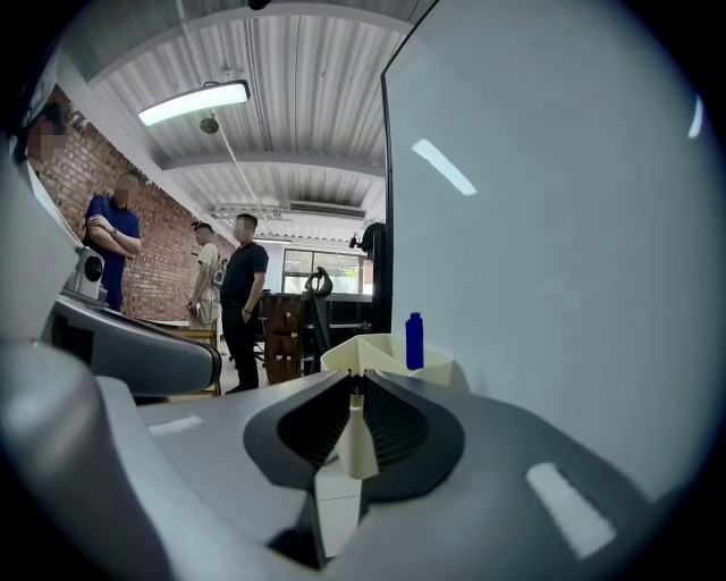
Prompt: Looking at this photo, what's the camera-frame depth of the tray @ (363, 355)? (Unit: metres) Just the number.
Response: 0.206

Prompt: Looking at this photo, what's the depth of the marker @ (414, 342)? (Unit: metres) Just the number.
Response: 0.120

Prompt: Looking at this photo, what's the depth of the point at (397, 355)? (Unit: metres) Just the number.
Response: 0.216

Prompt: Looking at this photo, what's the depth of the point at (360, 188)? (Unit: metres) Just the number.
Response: 2.765

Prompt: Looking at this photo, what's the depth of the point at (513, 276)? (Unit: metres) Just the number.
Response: 0.100

